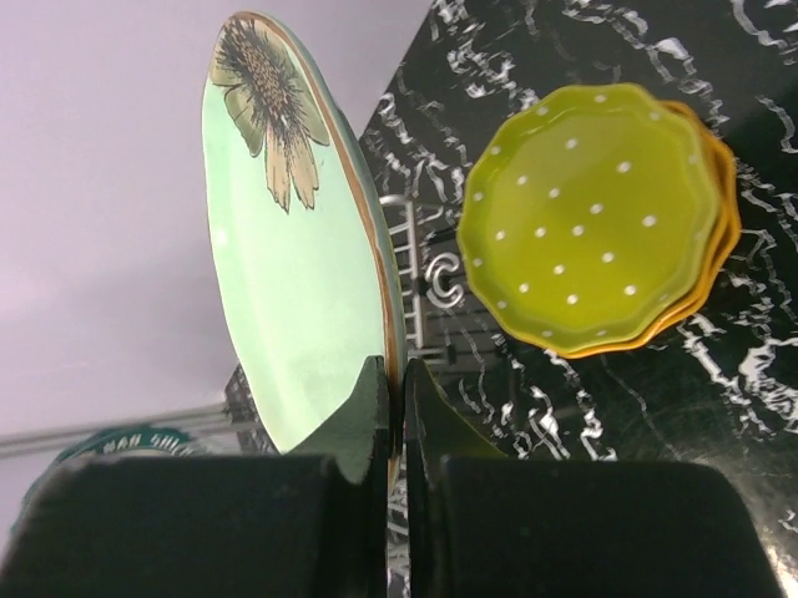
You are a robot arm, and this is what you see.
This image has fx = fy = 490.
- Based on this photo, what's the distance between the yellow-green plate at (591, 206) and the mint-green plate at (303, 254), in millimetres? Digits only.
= 250
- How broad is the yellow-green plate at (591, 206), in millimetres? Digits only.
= 191
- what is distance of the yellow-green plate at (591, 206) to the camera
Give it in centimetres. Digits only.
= 36.3
